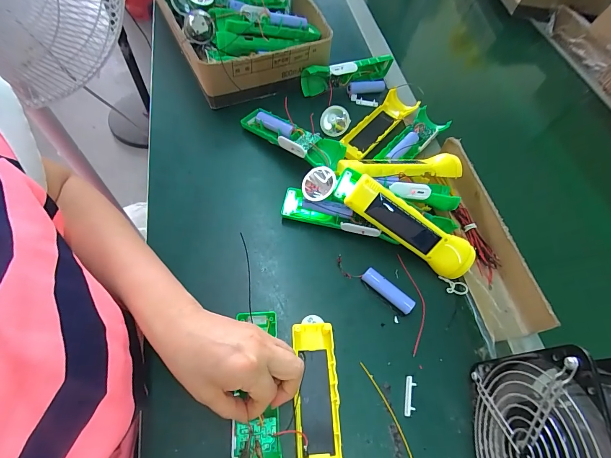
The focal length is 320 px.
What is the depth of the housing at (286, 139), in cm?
45.7
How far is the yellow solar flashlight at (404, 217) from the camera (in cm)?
37.4
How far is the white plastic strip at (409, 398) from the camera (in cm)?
32.8
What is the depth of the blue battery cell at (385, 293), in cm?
37.7
